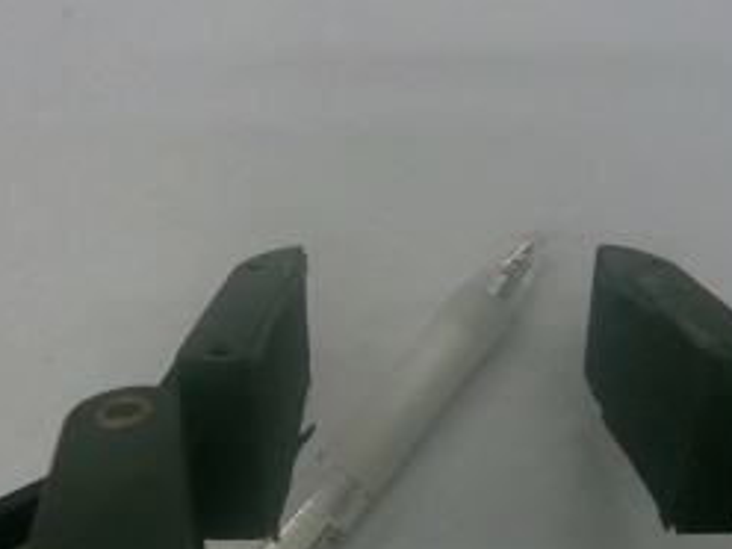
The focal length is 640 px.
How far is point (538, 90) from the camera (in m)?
0.14
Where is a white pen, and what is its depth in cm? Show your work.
Pixel: (349, 470)
Edge pixels: (351, 425), (399, 464)
Span in pixels = √((399 - 351)² + (464 - 425)²) = 62 px
Actual span ≈ 1.1 cm
Depth = focal length × actual span / span in pixels = 640 × 1.1 / 62 = 11.4 cm
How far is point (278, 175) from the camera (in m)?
0.14
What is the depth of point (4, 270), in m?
0.13
